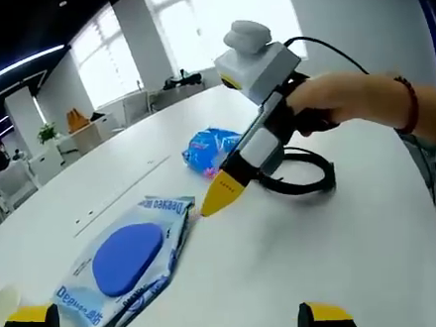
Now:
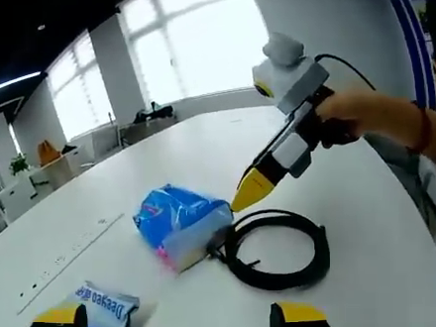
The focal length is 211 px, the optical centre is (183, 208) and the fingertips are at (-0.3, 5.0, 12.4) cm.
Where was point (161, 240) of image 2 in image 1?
[208, 163]
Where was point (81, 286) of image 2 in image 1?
[142, 200]
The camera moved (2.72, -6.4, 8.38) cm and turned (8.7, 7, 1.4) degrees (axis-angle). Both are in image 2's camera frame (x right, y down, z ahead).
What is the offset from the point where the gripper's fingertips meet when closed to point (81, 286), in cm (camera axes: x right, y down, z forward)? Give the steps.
In image 1: (142, 200)
Lens distortion: too large to triangulate
Depth ≈ 24.4 cm
Right of the camera ≈ -13.7 cm
Down from the camera ≈ 10.5 cm
From the fingertips = (right, down, depth) - fingertips = (-13.7, 10.5, 24.4) - (-0.3, 5.0, 12.4) = (-13.4, 5.5, 12.0) cm
Between the fingers? no
